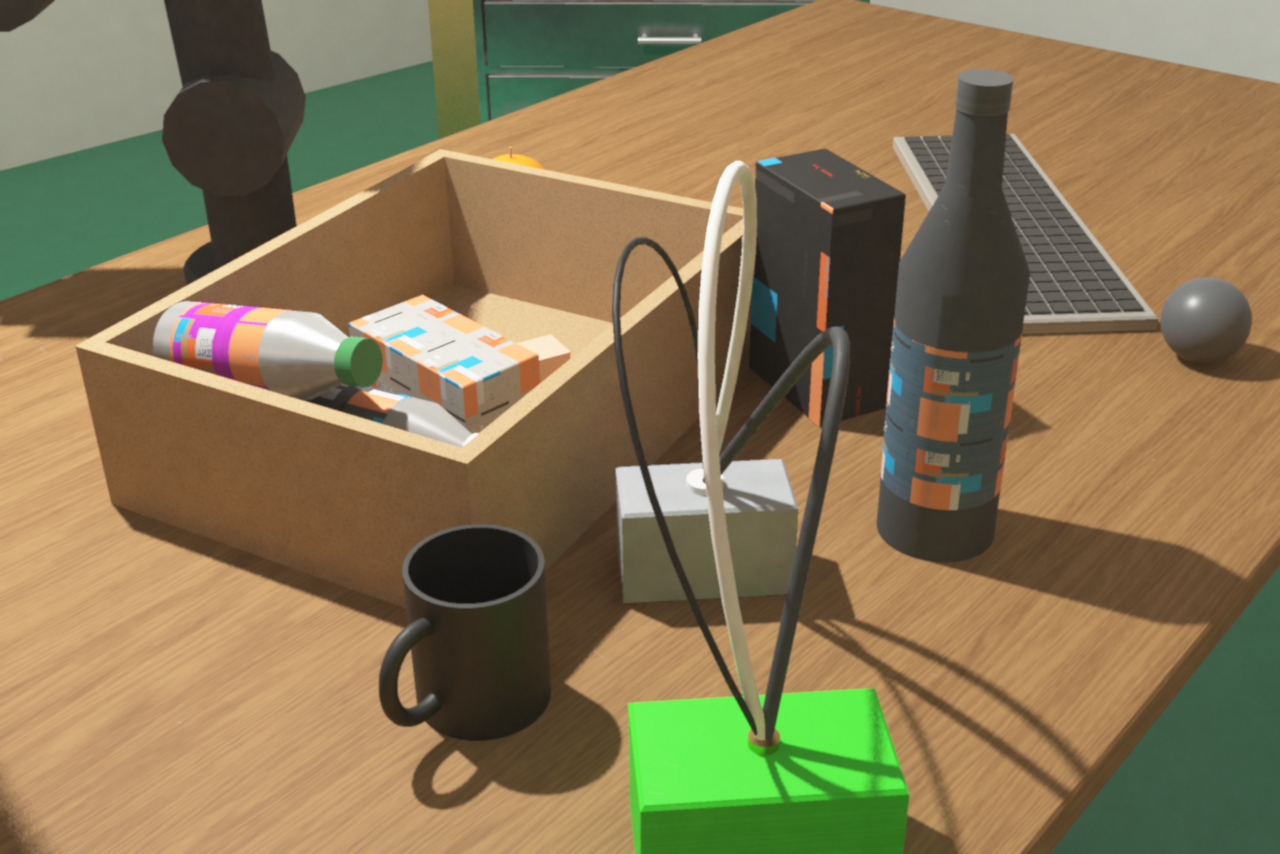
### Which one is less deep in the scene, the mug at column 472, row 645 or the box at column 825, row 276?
The mug.

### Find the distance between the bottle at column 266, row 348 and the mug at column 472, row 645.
Around 259 millimetres.

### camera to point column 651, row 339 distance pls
Around 995 millimetres.

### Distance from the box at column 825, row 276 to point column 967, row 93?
Around 232 millimetres.

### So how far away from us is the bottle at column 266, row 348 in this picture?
Around 916 millimetres.

